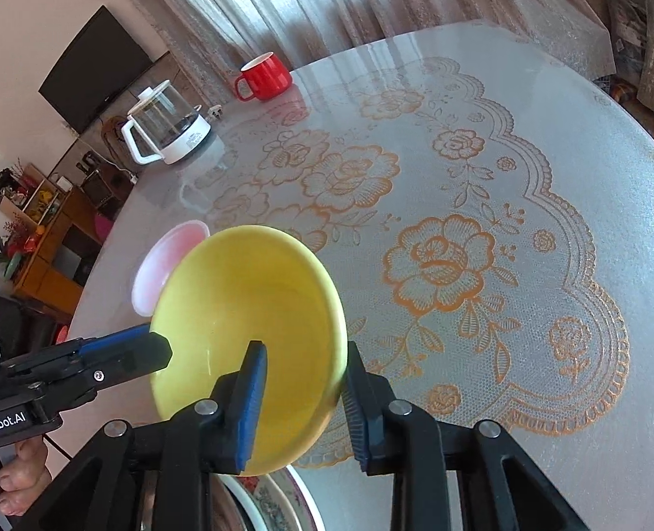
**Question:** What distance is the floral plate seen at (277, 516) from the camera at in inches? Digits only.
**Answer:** 4.9

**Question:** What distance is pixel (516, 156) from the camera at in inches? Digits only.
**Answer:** 9.6

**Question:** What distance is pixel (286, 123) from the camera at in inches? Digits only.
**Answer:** 18.0

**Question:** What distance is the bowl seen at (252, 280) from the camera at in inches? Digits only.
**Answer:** 6.0

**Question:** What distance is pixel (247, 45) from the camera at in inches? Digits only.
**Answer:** 52.2

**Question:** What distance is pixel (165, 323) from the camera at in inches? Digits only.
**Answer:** 5.8

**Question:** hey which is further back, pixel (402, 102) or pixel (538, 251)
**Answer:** pixel (402, 102)

